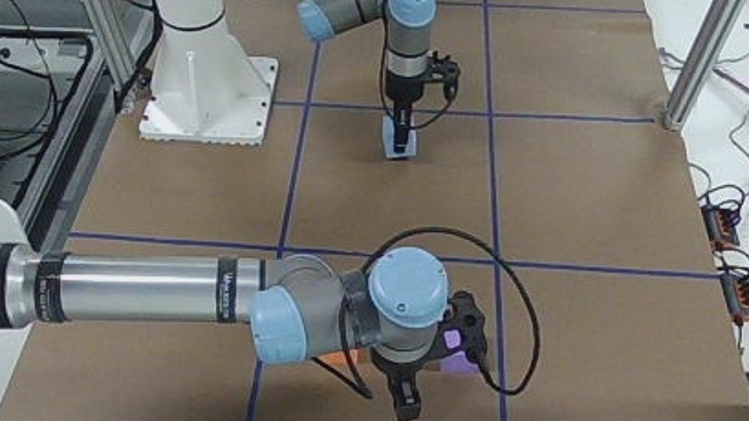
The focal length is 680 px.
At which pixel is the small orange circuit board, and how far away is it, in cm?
(722, 224), 137.7 cm
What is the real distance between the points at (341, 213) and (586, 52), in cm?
74.8
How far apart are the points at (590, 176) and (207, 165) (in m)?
0.771
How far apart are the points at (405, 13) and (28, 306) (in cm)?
73.9
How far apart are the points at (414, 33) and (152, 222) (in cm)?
59.4
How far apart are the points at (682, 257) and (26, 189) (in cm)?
204.9
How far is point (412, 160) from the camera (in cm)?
136.7
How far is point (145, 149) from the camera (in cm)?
139.6
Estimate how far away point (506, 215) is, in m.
1.301
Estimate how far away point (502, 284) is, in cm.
120.9
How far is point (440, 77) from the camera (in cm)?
122.9
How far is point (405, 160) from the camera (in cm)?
136.1
